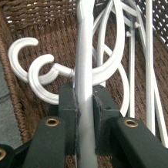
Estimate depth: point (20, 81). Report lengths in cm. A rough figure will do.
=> 19 cm.
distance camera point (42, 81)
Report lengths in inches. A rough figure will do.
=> 8 in.
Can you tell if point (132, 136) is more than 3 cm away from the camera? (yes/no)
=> Yes.
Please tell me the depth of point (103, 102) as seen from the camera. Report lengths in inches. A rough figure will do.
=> 3 in.
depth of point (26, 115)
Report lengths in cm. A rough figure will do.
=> 16 cm.
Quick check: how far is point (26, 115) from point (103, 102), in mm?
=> 97 mm.
